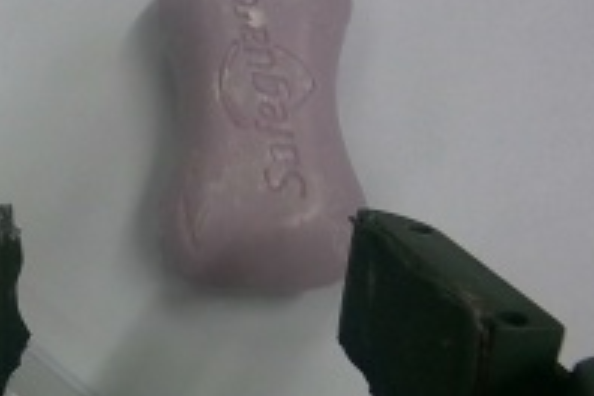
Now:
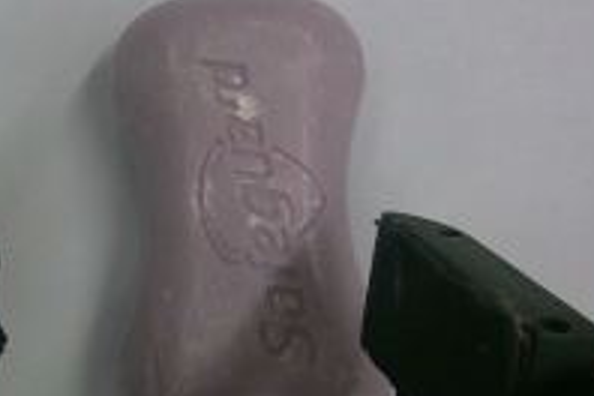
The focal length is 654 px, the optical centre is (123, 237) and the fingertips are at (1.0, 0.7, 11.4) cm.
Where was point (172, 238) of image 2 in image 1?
[199, 113]
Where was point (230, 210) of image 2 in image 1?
[243, 90]
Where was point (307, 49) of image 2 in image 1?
out of view
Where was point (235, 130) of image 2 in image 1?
[247, 34]
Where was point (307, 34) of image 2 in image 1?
out of view
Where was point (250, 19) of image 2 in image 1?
out of view
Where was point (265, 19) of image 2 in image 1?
out of view
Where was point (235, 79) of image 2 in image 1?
out of view
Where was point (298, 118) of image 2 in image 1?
[296, 25]
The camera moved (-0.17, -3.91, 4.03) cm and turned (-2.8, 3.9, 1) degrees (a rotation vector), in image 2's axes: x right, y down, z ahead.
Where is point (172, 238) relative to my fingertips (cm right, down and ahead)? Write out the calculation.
Same point in image 1: (199, 113)
Lens distortion: small
Corrected for the turn = (199, 113) rotated by (2.8, -3.9, -1) degrees = (152, 79)
Parallax in y = 79 - 238 = -159 px
Pixels from centre = 79 - 237 = -158 px
Depth = (focal length · move down - pixels from centre · move ahead) / parallax = (654 · (-3.91) - (-158) · 4.03) / (-159) = (-2557.14 - (-636.74)) / (-159) = -1920.4 / (-159) = 12.1 cm
Right of the camera = (x - centre x) · depth / focal length = (172 - 123) · 12.1 / 654 = 0.9 cm
Down from the camera = (y - centre y) · depth / focal length = (238 - 237) · 12.1 / 654 = 0.0 cm
From the fingertips = (right, down, depth) - fingertips = (0.9, 0.0, 12.1) - (1.0, 0.7, 11.4) = (-0.1, -0.7, 0.7) cm
Between the fingers? maybe
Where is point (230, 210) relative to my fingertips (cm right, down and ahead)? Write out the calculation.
Same point in image 1: (243, 90)
Lens distortion: small
Corrected for the turn = (243, 90) rotated by (2.8, -3.9, -1) degrees = (196, 56)
Parallax in y = 56 - 210 = -154 px
Pixels from centre = 56 - 237 = -181 px
Depth = (focal length · move down - pixels from centre · move ahead) / parallax = (654 · (-3.91) - (-181) · 4.03) / (-154) = (-2557.14 - (-729.43)) / (-154) = -1827.71 / (-154) = 11.9 cm
Right of the camera = (x - centre x) · depth / focal length = (230 - 123) · 11.9 / 654 = 1.9 cm
Down from the camera = (y - centre y) · depth / focal length = (210 - 237) · 11.9 / 654 = -0.5 cm
From the fingertips = (right, down, depth) - fingertips = (1.9, -0.5, 11.9) - (1.0, 0.7, 11.4) = (0.9, -1.2, 0.5) cm
Between the fingers? maybe
